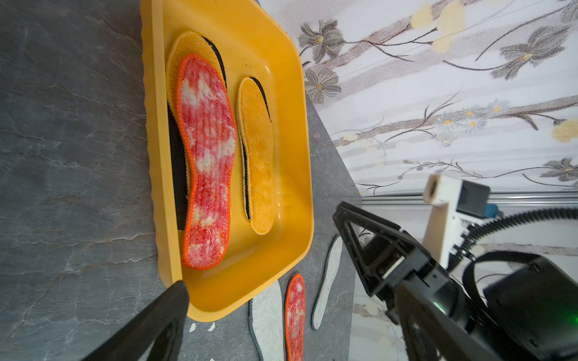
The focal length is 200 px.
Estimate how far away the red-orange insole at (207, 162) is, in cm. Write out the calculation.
Actual span ≈ 23.6 cm
Opposite edges: (203, 58), (212, 266)
Span in pixels = √((212 - 203)² + (266 - 58)²) = 208 px
Depth = focal length · actual span / span in pixels = 200 · 23.6 / 208 = 22.7 cm
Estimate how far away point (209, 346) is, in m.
0.26
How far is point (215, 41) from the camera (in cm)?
28.2
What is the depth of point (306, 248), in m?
0.34
